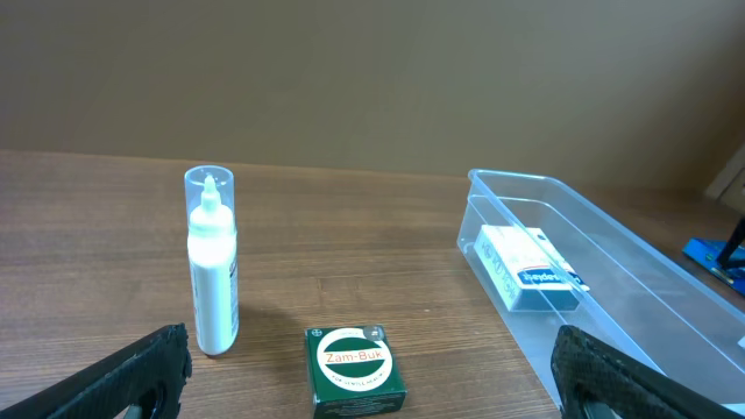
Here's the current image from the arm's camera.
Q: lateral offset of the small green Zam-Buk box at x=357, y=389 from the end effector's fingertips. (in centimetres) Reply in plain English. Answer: It's 1.0 cm left.
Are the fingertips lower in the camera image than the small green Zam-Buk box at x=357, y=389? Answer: No.
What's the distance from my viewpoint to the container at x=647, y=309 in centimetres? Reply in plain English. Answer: The camera is 35.2 cm from the container at x=647, y=309.
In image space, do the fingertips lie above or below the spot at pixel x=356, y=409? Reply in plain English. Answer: The fingertips appear above the spot at pixel x=356, y=409 in the camera image.
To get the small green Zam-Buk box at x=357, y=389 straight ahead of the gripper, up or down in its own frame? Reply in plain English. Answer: To aim directly at the small green Zam-Buk box at x=357, y=389, the end effector must shift, in its own frame, down.
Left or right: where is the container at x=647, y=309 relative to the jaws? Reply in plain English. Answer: Looks like right.
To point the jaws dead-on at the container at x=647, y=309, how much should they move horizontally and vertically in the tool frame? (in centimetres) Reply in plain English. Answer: To line the gripper up with the container at x=647, y=309 in its own frame, it should move 25.8 cm right and 16.6 cm down.
